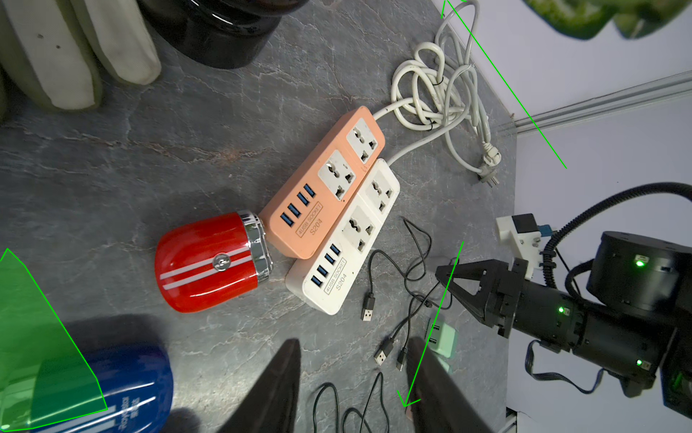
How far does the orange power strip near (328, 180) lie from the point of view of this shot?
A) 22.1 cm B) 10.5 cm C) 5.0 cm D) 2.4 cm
A
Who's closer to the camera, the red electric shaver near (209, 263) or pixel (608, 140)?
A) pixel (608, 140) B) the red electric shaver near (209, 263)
B
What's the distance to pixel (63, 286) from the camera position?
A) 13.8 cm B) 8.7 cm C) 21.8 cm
A
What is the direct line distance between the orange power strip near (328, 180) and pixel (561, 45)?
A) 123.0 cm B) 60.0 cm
B
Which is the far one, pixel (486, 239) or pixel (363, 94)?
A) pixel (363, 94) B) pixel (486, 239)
B
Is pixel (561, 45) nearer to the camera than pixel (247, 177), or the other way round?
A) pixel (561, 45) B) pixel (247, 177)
B
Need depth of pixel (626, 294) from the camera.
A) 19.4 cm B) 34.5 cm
A
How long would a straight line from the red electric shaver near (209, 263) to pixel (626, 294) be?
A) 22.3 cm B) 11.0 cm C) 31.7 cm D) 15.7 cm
C
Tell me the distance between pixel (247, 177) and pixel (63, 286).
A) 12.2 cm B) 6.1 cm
A
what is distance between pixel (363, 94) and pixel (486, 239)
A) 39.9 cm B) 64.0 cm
A
